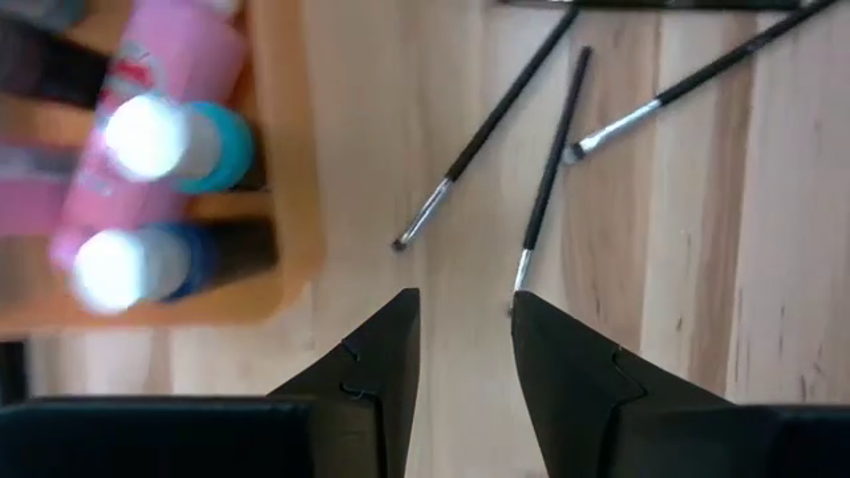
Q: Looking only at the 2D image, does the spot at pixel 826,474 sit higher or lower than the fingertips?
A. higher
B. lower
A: B
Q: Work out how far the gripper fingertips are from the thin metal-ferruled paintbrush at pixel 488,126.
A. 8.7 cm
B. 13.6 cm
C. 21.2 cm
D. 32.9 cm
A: B
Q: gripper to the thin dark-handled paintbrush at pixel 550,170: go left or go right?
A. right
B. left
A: A
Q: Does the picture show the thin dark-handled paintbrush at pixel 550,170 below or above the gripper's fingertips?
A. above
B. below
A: A
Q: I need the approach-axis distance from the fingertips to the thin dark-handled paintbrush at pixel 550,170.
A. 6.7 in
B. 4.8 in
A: B
